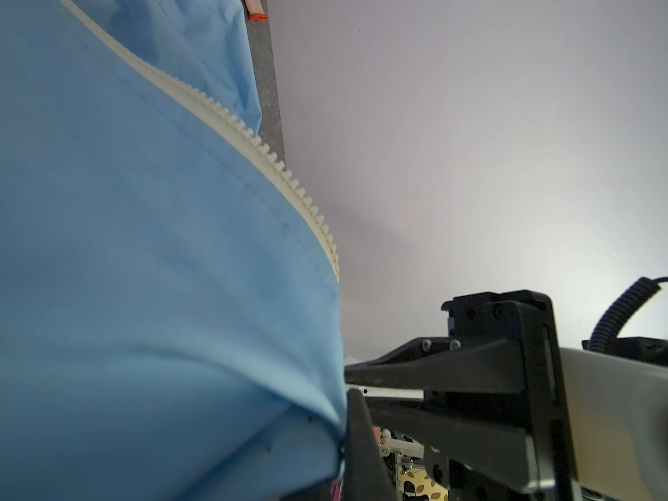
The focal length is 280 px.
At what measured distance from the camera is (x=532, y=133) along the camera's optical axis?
0.61m

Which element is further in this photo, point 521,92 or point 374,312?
point 374,312

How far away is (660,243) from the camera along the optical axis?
0.60m

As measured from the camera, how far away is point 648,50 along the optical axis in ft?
1.75

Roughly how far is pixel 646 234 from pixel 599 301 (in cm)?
15.7

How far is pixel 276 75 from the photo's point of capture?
2.249 ft

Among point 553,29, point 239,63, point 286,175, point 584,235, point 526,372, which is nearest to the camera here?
point 286,175

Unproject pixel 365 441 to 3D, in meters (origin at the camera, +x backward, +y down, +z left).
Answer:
(-0.071, 0.044, -0.008)

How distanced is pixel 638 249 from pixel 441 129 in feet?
1.57

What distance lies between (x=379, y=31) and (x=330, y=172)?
11.93 inches

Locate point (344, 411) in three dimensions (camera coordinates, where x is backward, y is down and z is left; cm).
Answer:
(-8.1, 4.3, -0.3)

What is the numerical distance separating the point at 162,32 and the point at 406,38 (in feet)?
1.80

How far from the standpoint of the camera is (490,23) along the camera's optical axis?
577 millimetres

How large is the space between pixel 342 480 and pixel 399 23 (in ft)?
2.48

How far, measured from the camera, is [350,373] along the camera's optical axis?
0.461ft

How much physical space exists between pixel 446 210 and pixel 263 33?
0.54m

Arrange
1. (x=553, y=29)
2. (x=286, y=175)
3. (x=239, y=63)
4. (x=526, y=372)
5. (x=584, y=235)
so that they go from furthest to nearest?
(x=584, y=235)
(x=553, y=29)
(x=239, y=63)
(x=526, y=372)
(x=286, y=175)

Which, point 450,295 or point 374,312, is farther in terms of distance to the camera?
point 374,312

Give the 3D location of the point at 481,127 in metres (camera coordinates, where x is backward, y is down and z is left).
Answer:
(-0.623, -0.252, -0.321)

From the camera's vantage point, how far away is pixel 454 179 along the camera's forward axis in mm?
658

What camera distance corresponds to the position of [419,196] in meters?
0.68

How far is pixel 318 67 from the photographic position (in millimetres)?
665

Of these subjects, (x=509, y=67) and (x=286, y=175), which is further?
(x=509, y=67)
